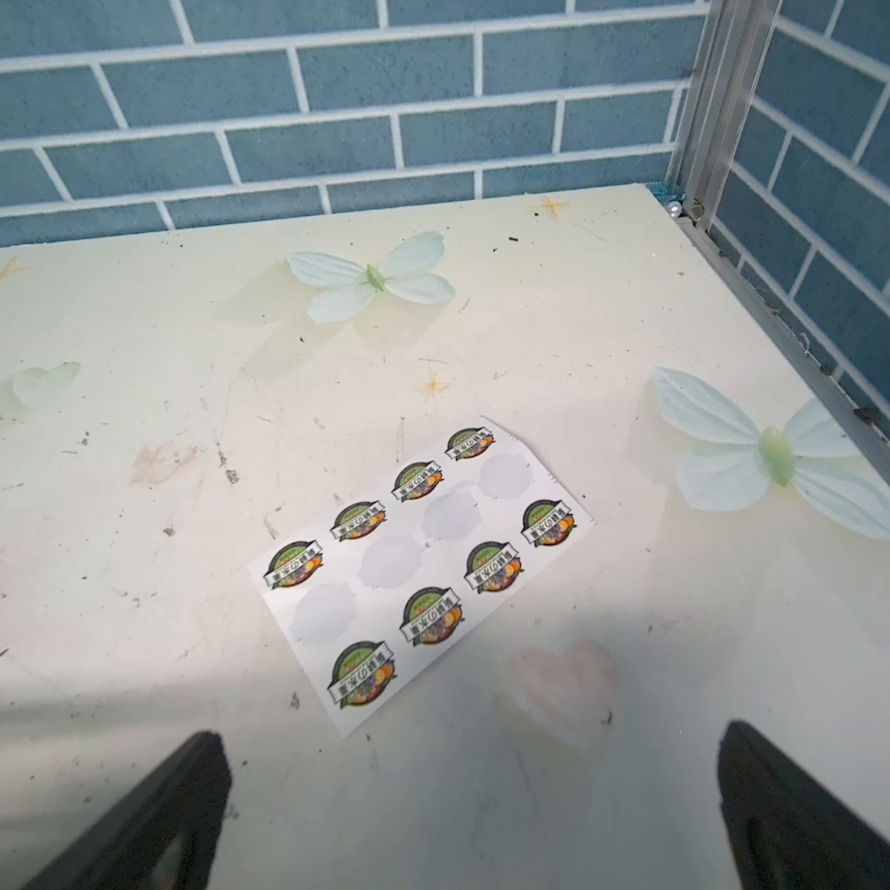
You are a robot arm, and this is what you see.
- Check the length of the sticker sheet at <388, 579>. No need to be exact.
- Roughly 12 cm.
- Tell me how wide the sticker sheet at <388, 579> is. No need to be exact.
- Something like 7 cm.
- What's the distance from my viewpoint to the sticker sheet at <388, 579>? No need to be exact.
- I'd estimate 19 cm.
